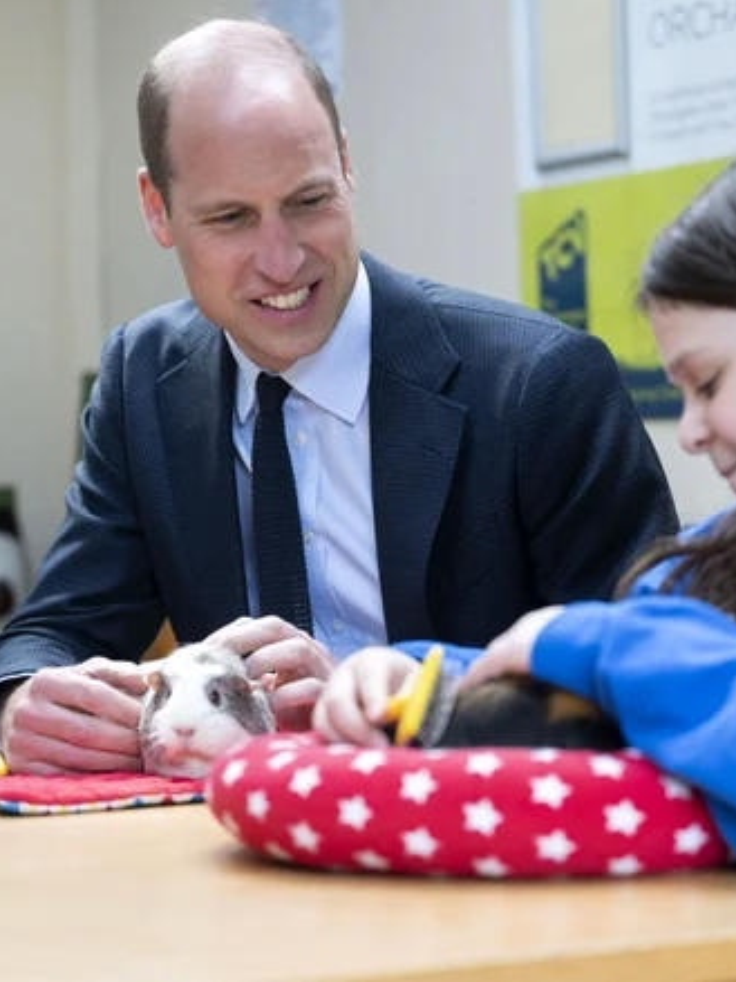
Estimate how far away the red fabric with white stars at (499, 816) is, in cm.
117.6
